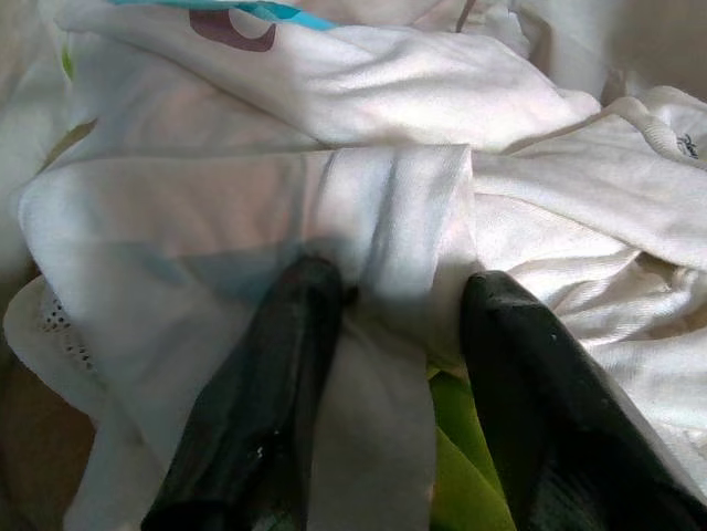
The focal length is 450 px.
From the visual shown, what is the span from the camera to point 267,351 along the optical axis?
6.8 cm

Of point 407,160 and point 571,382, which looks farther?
point 407,160

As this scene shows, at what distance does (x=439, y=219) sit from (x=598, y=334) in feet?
0.165

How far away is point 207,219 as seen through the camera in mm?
101

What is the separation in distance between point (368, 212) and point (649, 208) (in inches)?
3.22

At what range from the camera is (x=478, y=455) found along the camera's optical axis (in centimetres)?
8.8

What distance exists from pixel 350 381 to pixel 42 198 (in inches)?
2.89

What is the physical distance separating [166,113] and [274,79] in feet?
0.097

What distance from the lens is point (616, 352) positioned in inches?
4.07

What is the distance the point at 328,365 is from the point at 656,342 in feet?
0.253

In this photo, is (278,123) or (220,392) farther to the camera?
(278,123)

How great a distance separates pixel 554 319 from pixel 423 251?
30 millimetres

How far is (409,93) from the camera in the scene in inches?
4.84

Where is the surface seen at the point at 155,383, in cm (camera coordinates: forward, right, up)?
(8.7, -3.9, -2.4)

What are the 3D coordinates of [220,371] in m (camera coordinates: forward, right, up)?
(0.067, -0.020, -0.017)

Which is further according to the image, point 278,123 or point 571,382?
point 278,123

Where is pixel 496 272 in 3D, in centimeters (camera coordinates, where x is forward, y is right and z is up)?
(9.5, 3.1, -0.2)

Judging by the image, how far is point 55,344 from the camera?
9.5cm

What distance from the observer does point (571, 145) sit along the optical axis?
134mm

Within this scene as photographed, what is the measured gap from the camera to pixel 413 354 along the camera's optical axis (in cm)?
9.5

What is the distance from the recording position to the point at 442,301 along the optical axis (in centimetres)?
9.6
